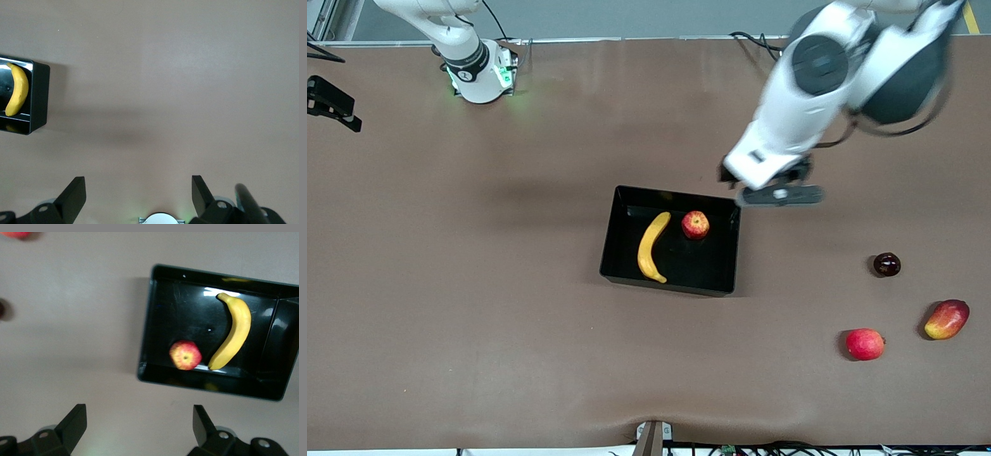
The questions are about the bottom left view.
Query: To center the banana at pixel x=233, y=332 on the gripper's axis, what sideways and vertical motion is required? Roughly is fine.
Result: Right: 8 in and up: 3 in.
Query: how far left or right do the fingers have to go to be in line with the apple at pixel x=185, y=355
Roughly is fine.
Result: Right: 3 in.
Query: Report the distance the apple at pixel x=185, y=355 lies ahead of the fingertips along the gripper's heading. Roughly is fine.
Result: 10 in.
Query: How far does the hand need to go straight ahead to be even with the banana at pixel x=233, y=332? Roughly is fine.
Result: 10 in.
